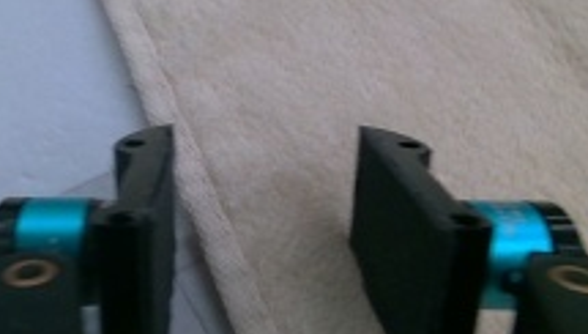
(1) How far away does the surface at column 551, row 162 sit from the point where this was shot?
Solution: 12.2 cm.
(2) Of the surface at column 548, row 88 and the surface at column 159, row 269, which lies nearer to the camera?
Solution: The surface at column 159, row 269.
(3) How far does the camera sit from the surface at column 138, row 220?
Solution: 6.9 cm.
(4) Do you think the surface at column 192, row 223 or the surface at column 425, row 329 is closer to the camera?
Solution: The surface at column 425, row 329.
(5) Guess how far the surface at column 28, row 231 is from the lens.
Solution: 7.4 cm.
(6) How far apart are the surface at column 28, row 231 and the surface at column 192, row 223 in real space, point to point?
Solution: 4.2 cm.
